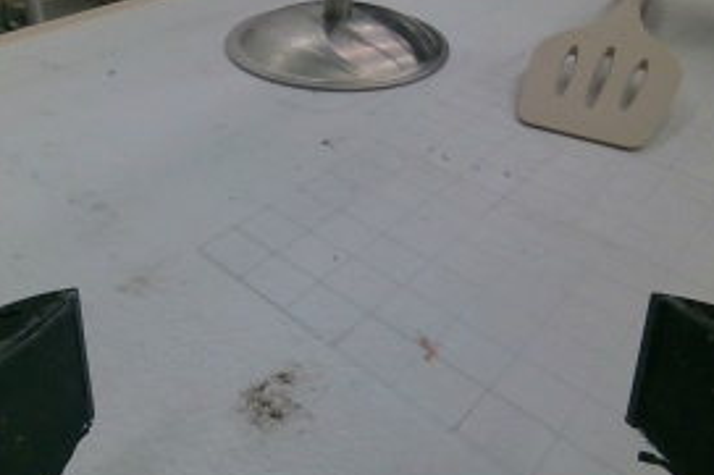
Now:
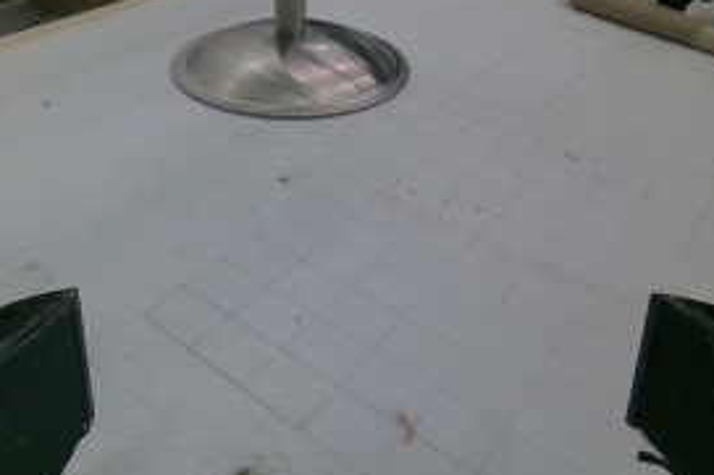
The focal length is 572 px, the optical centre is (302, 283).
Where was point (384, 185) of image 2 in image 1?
[419, 150]
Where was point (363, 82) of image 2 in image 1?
[404, 60]
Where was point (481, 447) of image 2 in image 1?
[494, 368]
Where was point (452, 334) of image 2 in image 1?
[474, 277]
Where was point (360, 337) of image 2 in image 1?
[390, 275]
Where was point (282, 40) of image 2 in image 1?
[329, 20]
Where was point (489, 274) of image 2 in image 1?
[512, 229]
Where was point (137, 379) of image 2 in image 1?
[192, 299]
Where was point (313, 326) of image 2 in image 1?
[348, 265]
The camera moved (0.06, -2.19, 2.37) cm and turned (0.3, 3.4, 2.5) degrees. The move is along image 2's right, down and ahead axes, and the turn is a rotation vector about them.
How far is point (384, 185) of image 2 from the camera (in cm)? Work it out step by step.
In image 1: (419, 150)
Lens distortion: small
Corrected for the turn = (419, 150) rotated by (-0.3, -3.4, -2.5) degrees = (378, 150)
Disparity in y = 150 − 185 = -35 px
Pixels from centre = 150 − 283 = -133 px
Depth = (focal length × move down − pixels from centre × move ahead) ÷ disparity = (572 × (-2.19) − (-133) × 2.37) ÷ (-35) = (-1252.68 − (-315.21)) ÷ (-35) = -937.47 ÷ (-35) = 26.8 cm
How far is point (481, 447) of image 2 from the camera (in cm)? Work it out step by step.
In image 1: (494, 368)
Lens distortion: small
Corrected for the turn = (494, 368) rotated by (-0.3, -3.4, -2.5) degrees = (461, 362)
Disparity in y = 362 − 447 = -85 px
Pixels from centre = 362 − 283 = 79 px
Depth = (focal length × move down − pixels from centre × move ahead) ÷ disparity = (572 × (-2.19) − 79 × 2.37) ÷ (-85) = (-1252.68 − 187.23) ÷ (-85) = -1439.91 ÷ (-85) = 16.9 cm
